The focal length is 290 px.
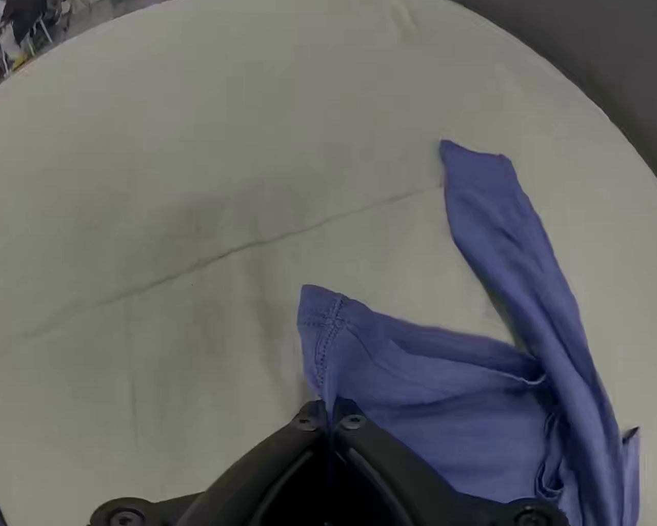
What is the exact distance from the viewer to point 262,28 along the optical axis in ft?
1.129

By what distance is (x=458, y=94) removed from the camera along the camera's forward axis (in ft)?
1.003

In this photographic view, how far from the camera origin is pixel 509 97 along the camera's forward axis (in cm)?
33.7

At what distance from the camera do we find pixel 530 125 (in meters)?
0.308

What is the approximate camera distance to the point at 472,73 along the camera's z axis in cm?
35.1

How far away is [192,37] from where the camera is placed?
32.4cm

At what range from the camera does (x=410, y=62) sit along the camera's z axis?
0.331 metres

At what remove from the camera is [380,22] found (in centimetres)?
40.6
